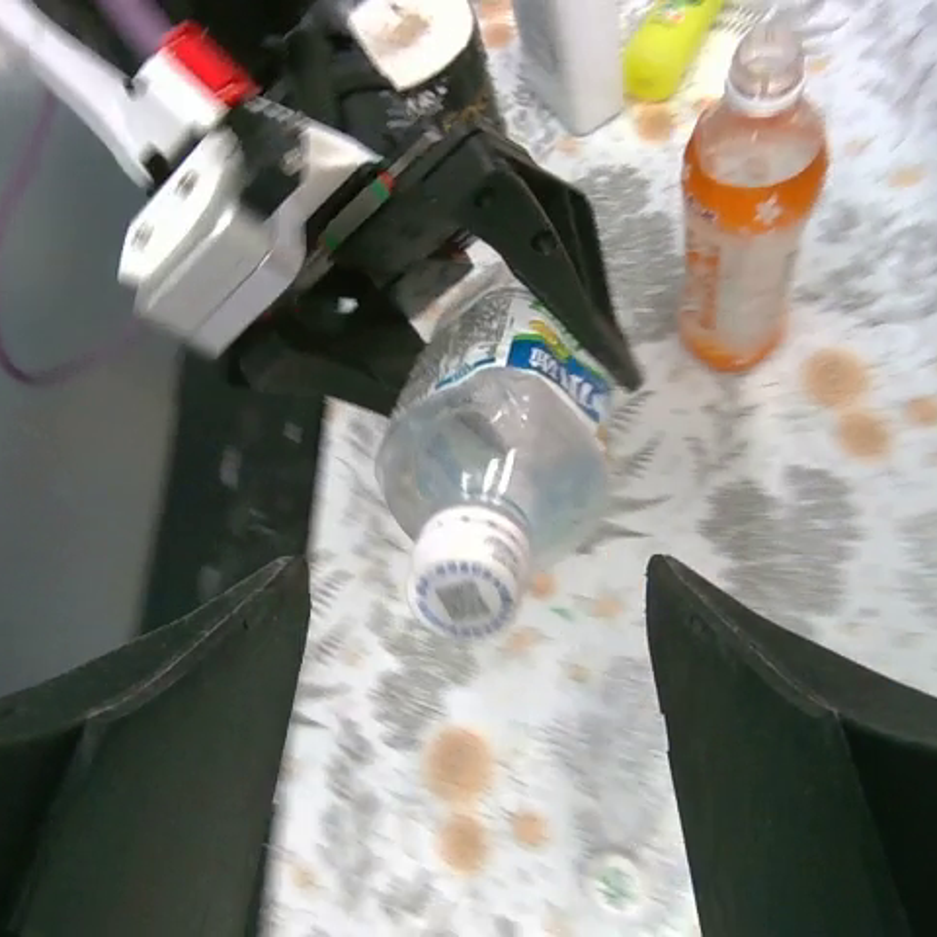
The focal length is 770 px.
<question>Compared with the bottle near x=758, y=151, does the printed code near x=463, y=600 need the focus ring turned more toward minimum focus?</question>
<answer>Yes</answer>
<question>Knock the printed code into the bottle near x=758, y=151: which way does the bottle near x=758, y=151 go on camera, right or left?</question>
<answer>Right</answer>
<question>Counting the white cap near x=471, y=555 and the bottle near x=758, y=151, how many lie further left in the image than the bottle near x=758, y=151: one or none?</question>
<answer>One</answer>
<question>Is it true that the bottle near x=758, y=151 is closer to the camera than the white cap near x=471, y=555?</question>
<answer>No</answer>
